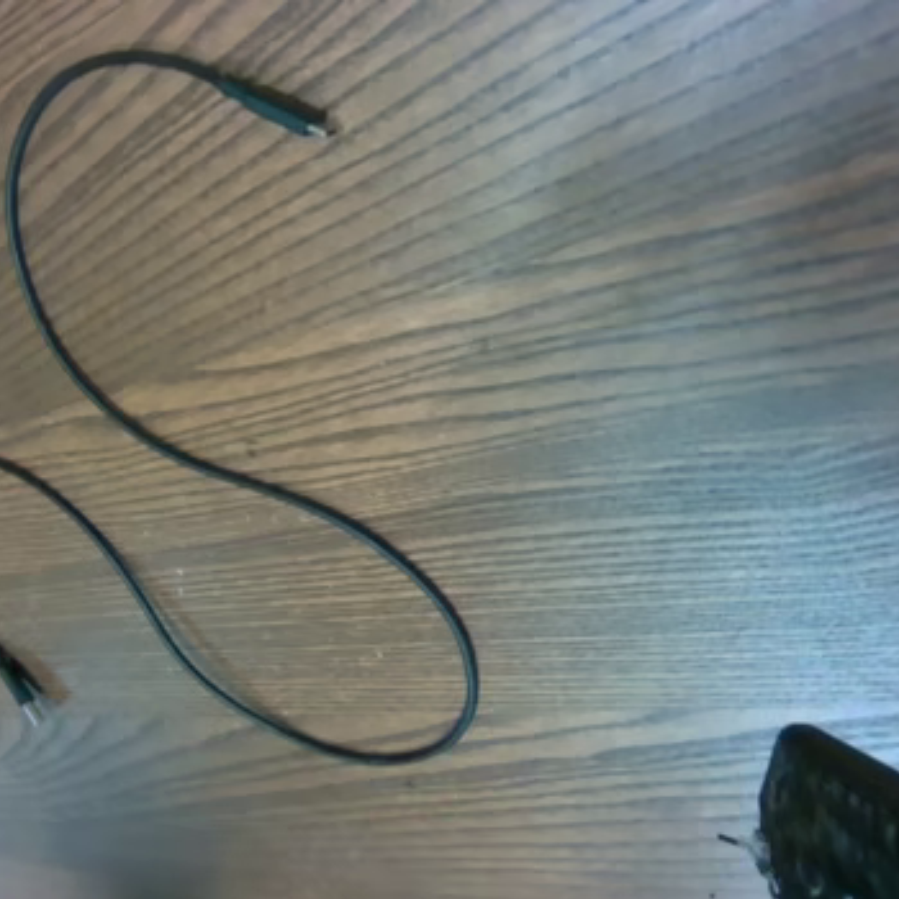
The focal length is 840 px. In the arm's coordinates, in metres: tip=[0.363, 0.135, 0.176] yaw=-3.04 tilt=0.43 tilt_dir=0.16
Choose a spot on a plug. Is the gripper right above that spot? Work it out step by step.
Plug: at (24, 681)
Where the gripper would land: (625, 328)
Gap right in the image ≈ -0.292 m
Gap up in the image ≈ -0.242 m
Image right, in the arm's axes = (cos(yaw), sin(yaw)) = (cos(-3.04), sin(-3.04)) = (-0.995, -0.101)
Image up, in the arm's axes = (-sin(yaw), cos(yaw)) = (0.101, -0.995)
Move = gap right * image right + gap up * image up = -0.292 * (-0.995, -0.101) + (-0.242) * (0.101, -0.995) = (0.266, 0.270) m
New position = tip + move = (0.363, 0.135) + (0.266, 0.270) = (0.629, 0.405) m
Length of the move = sqrt(0.266^2 + 0.270^2) = 0.379 m
Lined up (within 0.02 m)? 0.379 >= 0.02, so no
